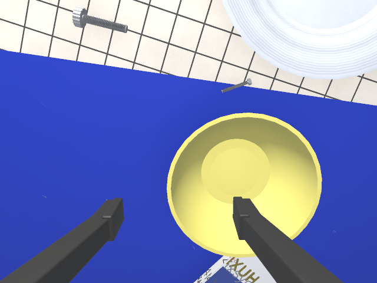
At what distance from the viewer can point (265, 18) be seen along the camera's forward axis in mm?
199

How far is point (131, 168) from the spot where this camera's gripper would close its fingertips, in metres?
0.09

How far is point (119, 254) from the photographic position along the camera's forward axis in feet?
0.84

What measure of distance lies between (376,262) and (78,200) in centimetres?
28.7

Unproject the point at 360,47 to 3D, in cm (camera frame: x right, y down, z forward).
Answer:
(13.0, -7.1, 20.1)

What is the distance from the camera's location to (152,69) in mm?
218

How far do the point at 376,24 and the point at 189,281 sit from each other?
0.27m

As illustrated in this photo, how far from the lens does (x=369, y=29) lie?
0.20 meters

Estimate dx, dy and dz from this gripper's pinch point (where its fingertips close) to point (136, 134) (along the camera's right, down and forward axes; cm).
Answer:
(-3.8, -4.7, 6.8)

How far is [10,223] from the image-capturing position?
250 mm

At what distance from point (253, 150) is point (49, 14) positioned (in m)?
0.20

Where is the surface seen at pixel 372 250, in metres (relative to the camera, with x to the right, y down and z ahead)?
(0.174, 0.103, 0.252)

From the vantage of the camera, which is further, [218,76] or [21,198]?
[21,198]

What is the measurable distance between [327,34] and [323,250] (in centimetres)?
19.3

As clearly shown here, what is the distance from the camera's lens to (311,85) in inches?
8.64

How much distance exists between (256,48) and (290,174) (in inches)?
4.06

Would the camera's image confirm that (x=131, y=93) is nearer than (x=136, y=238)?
Yes

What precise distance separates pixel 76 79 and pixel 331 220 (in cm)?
25.7

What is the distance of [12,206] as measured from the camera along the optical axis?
9.68 inches

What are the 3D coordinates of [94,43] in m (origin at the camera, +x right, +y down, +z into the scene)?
(-0.075, -0.079, 0.214)

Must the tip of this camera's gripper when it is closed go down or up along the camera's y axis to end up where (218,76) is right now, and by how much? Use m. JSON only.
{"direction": "up", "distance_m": 0.094}

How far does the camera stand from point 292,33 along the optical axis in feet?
0.67

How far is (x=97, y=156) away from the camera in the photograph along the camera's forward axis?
0.23 metres
